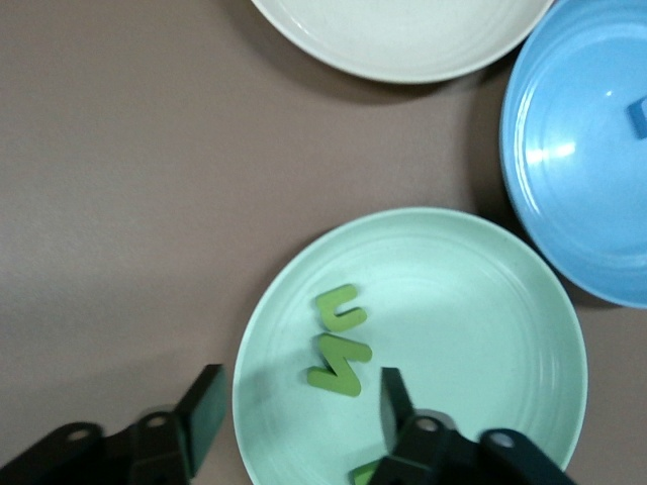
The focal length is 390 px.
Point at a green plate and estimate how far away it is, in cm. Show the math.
Position in the image: (475, 334)
Opposite edges: (237, 357), (582, 331)
Size in pixels = √((582 − 237)² + (357 − 331)²) = 346 px
Physical size ≈ 18.3 cm
Depth = focal length × physical size / size in pixels = 390 × 18.3 / 346 = 20.6 cm
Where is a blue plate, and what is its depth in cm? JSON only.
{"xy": [576, 202], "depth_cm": 23.2}
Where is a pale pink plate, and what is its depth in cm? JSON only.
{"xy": [404, 41], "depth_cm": 21.8}
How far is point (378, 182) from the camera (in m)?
0.226
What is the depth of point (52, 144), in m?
0.204
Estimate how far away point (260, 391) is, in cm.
20.9
